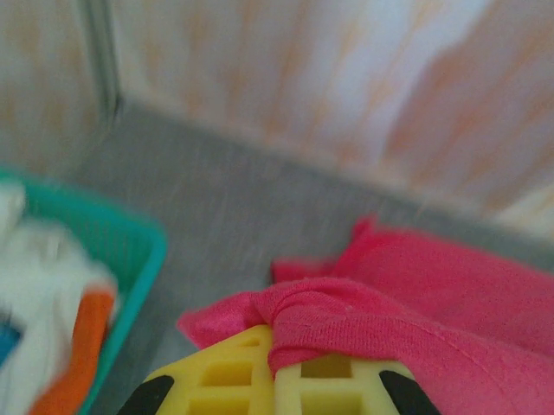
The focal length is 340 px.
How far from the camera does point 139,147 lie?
1.779ft

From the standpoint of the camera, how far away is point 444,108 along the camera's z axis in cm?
49.9

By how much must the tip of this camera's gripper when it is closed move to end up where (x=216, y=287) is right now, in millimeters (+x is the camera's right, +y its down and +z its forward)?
(-72, 66, 340)

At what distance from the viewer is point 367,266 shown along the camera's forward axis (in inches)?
19.35

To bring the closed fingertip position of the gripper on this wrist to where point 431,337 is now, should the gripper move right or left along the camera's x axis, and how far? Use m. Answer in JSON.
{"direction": "right", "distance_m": 0.034}

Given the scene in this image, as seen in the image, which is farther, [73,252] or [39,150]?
[39,150]

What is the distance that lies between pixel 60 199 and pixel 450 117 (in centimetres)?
52.5

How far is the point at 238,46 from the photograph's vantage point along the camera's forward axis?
0.501 meters

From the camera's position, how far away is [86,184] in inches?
18.87

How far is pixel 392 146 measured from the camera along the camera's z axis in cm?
56.7

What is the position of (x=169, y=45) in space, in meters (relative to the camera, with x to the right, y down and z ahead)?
(-0.160, -0.252, 0.523)

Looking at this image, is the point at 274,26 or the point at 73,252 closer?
the point at 73,252

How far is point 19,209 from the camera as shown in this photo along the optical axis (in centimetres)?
32.5

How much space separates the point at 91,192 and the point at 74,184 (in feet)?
0.091

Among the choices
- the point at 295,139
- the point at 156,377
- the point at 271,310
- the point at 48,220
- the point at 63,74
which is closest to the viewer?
the point at 156,377

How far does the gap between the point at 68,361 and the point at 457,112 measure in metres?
0.559

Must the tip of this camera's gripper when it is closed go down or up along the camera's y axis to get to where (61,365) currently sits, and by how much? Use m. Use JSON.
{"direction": "down", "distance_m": 0.093}

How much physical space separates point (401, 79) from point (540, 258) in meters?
0.417

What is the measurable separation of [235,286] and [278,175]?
0.697ft

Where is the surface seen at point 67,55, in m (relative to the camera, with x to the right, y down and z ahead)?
(-0.296, -0.221, 0.487)

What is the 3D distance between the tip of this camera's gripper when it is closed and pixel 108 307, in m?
0.233

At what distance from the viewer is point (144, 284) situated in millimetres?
309

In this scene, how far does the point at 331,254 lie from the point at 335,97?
0.793 ft

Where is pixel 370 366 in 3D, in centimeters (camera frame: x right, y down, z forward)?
(1.9, 3.1, 6.6)

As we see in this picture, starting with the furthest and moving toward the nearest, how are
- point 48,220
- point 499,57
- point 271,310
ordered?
point 499,57 → point 48,220 → point 271,310

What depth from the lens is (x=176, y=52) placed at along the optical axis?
1.735 ft

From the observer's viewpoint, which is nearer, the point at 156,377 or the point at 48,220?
the point at 156,377
